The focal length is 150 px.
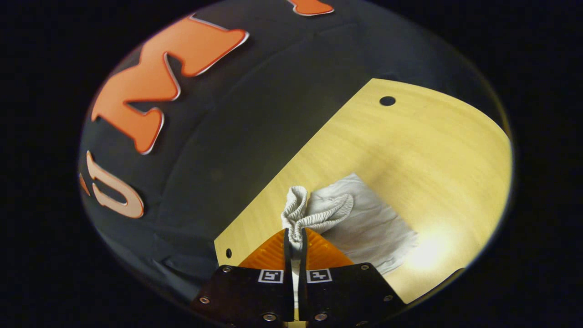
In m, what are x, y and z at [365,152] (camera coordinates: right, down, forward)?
(0.160, -0.037, 0.287)

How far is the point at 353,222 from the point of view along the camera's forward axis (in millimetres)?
221

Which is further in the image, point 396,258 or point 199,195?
point 199,195

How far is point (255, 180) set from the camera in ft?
1.38

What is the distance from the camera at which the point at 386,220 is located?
198mm

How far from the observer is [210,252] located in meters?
0.48

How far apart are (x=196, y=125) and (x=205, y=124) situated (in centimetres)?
2.0

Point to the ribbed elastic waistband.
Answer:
[314, 212]

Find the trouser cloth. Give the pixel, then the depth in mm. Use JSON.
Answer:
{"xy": [368, 228], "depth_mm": 205}

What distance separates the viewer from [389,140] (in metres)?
0.26

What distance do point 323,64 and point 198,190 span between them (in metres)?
0.55

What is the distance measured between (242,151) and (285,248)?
1.044 feet

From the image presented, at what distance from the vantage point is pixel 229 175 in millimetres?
378

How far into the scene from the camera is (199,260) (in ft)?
1.48

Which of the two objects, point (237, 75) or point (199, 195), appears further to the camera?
point (199, 195)

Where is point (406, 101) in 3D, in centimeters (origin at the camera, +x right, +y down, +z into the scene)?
(29.2, -19.2, 25.0)

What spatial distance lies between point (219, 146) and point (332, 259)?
34.8cm

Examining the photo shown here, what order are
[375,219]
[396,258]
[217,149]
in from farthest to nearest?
[217,149] > [375,219] > [396,258]

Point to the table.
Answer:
[410, 150]

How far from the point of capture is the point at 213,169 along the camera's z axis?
0.35m
